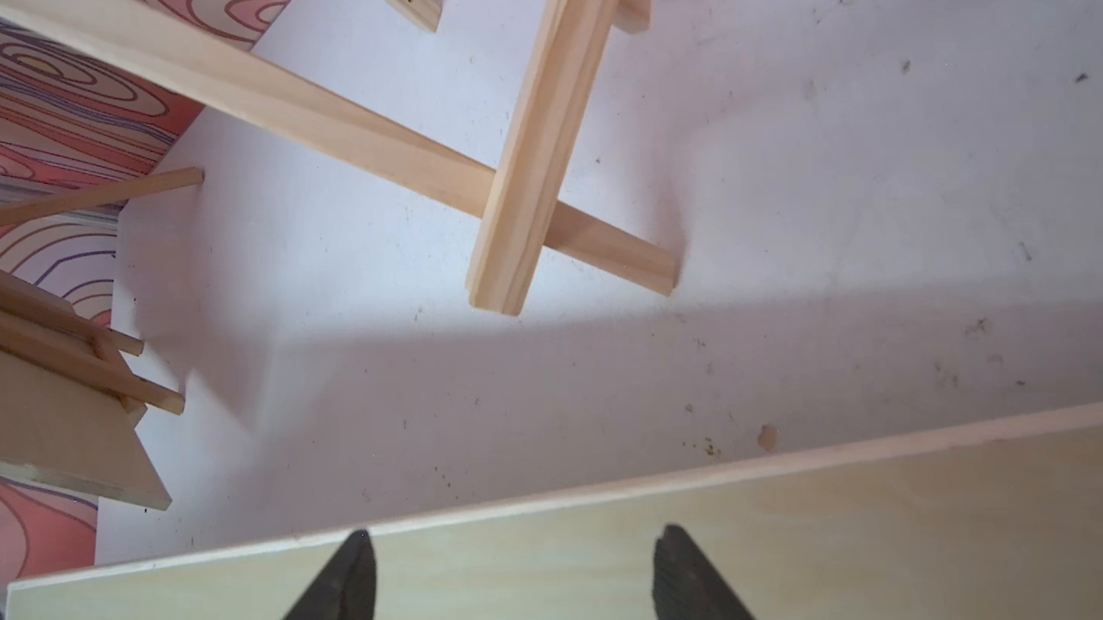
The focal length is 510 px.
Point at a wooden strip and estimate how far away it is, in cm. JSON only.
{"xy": [490, 275], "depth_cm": 14.8}
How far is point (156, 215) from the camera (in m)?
0.630
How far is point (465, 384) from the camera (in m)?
0.265
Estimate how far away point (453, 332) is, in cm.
27.6
